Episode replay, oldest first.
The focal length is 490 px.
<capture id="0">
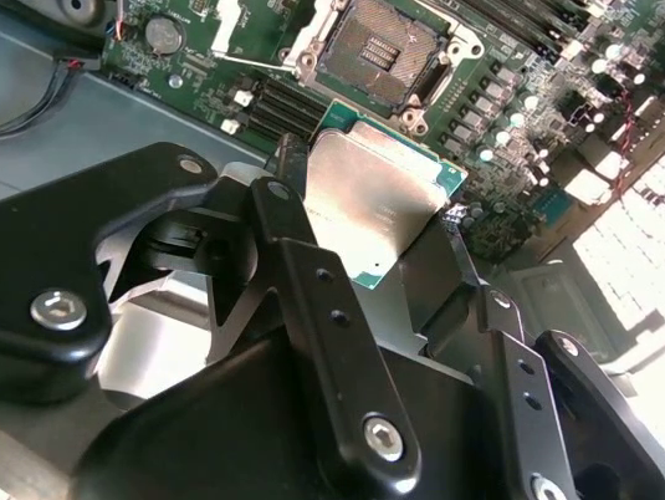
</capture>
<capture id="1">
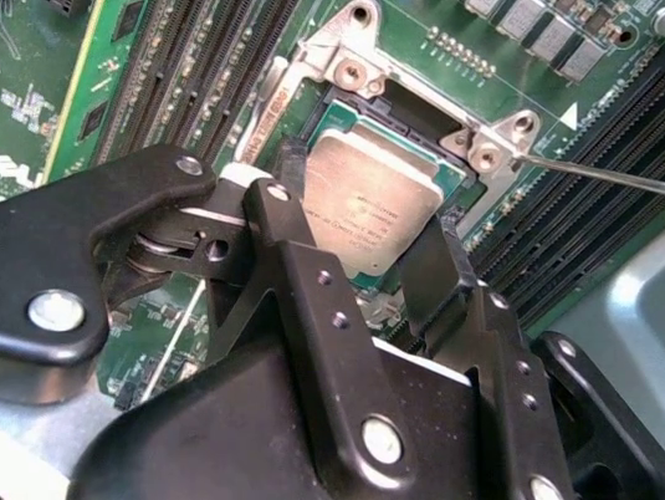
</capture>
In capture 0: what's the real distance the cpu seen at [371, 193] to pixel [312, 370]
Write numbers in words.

Eight centimetres

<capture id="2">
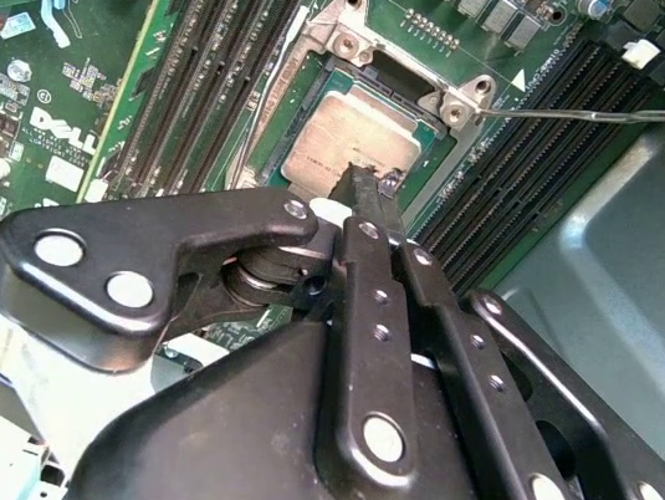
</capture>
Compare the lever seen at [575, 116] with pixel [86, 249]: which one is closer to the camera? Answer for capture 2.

Pixel [86, 249]

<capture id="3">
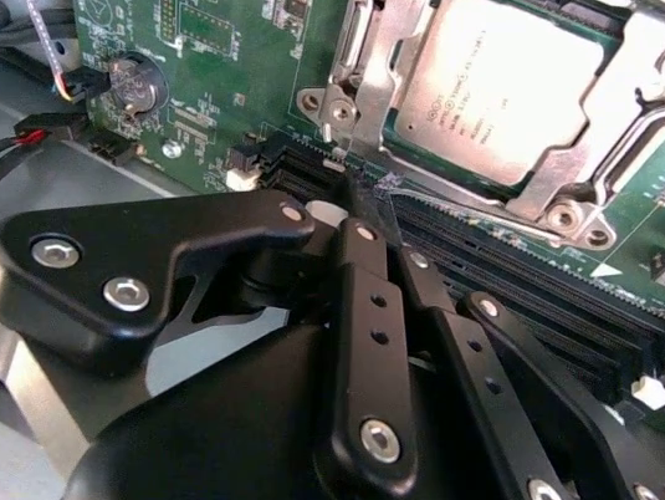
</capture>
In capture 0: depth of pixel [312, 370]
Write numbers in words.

Seven centimetres

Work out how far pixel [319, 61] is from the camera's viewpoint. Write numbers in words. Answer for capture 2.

Seventeen centimetres

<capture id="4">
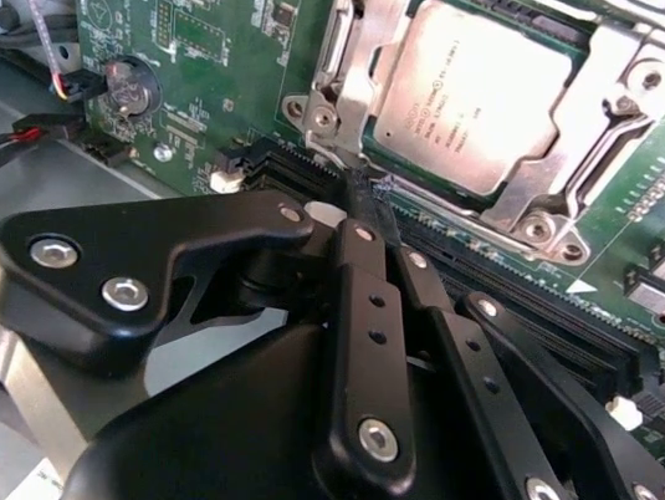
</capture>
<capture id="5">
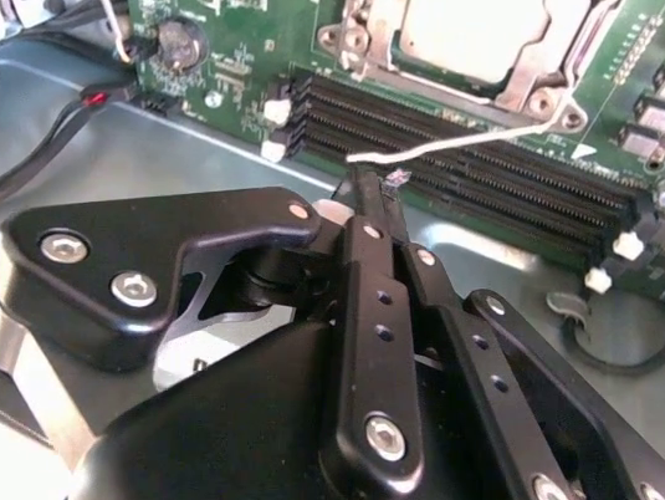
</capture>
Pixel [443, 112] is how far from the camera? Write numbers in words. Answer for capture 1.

Fourteen centimetres

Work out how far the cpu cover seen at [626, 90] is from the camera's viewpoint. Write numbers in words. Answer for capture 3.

Eleven centimetres

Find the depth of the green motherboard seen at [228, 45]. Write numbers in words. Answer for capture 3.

Fifteen centimetres

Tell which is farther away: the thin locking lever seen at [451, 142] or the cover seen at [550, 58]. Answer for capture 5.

The thin locking lever

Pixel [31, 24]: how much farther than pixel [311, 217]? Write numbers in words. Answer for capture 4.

Ten centimetres

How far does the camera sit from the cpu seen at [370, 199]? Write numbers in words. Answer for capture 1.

Fifteen centimetres

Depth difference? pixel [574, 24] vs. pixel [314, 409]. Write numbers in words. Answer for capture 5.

Eight centimetres

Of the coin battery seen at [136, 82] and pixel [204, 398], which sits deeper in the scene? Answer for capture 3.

The coin battery seen at [136, 82]

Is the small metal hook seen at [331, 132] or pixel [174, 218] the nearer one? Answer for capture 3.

Pixel [174, 218]

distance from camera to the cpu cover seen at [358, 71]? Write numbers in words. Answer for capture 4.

Thirteen centimetres

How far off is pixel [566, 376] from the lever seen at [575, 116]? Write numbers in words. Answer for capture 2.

Seven centimetres

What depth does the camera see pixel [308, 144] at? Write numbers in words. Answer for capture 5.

Twenty-two centimetres

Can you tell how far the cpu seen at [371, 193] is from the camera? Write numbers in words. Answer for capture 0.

Fifteen centimetres

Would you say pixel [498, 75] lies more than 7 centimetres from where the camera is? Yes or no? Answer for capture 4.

Yes

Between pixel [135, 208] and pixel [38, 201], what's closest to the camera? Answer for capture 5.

Pixel [135, 208]

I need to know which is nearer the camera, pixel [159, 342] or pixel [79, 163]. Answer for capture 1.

Pixel [79, 163]

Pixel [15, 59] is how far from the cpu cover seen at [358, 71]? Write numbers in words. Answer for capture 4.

Twenty centimetres

